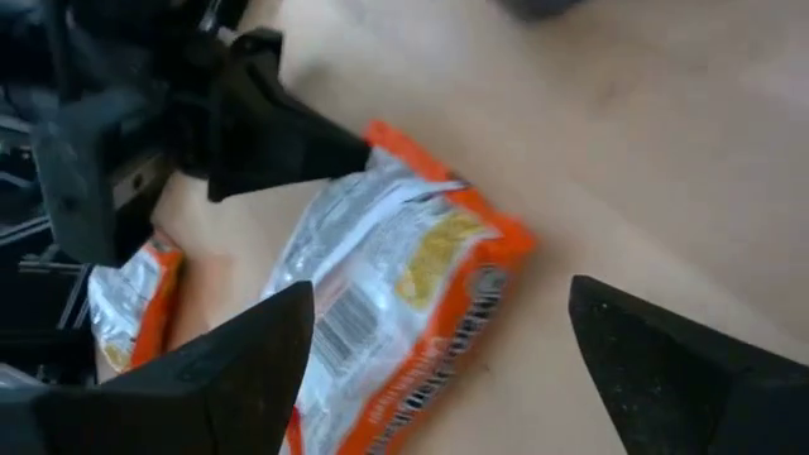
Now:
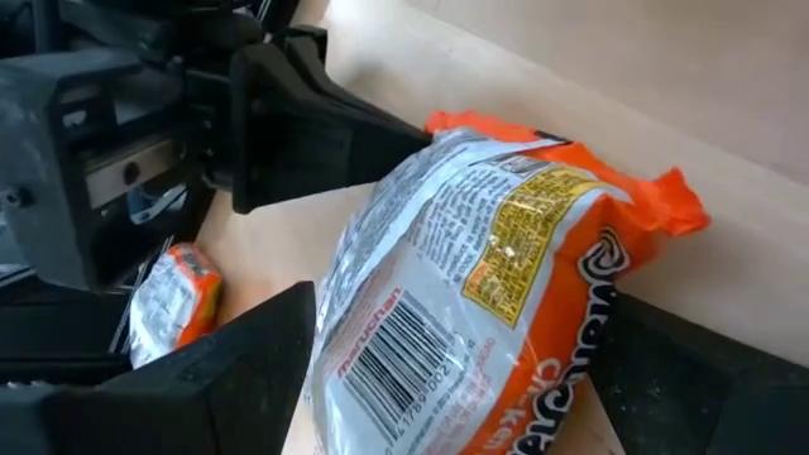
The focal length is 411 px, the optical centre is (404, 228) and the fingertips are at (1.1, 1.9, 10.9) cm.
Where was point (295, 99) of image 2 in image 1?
[258, 115]
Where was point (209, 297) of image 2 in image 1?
[172, 272]
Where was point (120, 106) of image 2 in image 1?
[124, 126]
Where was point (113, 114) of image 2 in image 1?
[120, 133]
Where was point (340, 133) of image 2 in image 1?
[295, 138]
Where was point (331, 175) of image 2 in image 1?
[290, 169]
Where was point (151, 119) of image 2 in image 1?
[144, 130]
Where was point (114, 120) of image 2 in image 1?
[120, 137]
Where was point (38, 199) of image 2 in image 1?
[78, 208]
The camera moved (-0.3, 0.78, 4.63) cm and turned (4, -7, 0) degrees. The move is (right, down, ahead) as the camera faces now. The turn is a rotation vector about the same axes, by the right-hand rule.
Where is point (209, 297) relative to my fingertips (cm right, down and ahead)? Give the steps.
Same point in image 1: (172, 272)
Lens distortion: small
With the camera's turn undone = (172, 272) rotated by (-4, 7, 0) degrees = (232, 298)
Parallax in x = 232 - 209 = 23 px
Pixels from centre = 232 - 404 = -172 px
Depth = (focal length * move right - pixels from centre * move ahead) / parallax = (411 * (-0.3) - (-172) * 4.63) / 23 = (-123.3 - (-796.36)) / 23 = 673.06 / 23 = 29.3 cm
Right of the camera = (x - centre x) * depth / focal length = (209 - 404) * 29.3 / 411 = -13.9 cm
Down from the camera = (y - centre y) * depth / focal length = (297 - 228) * 29.3 / 411 = 4.9 cm
Offset = (right, down, depth) - fingertips = (-13.9, 4.9, 29.3) - (1.1, 1.9, 10.9) = (-15.0, 3.0, 18.4) cm
If I closed now, would that point be between the fingertips? no
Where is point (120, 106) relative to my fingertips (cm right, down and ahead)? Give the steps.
Same point in image 1: (124, 126)
Lens distortion: small
With the camera's turn undone = (124, 126) rotated by (-4, 7, 0) degrees = (195, 162)
Parallax in x = 195 - 120 = 75 px
Pixels from centre = 195 - 404 = -209 px
Depth = (focal length * move right - pixels from centre * move ahead) / parallax = (411 * (-0.3) - (-209) * 4.63) / 75 = (-123.3 - (-967.67)) / 75 = 844.37 / 75 = 11.3 cm
Right of the camera = (x - centre x) * depth / focal length = (120 - 404) * 11.3 / 411 = -7.8 cm
Down from the camera = (y - centre y) * depth / focal length = (106 - 228) * 11.3 / 411 = -3.4 cm
Offset = (right, down, depth) - fingertips = (-7.8, -3.4, 11.3) - (1.1, 1.9, 10.9) = (-8.9, -5.3, 0.4) cm
If I closed now, would that point be between the fingertips? no
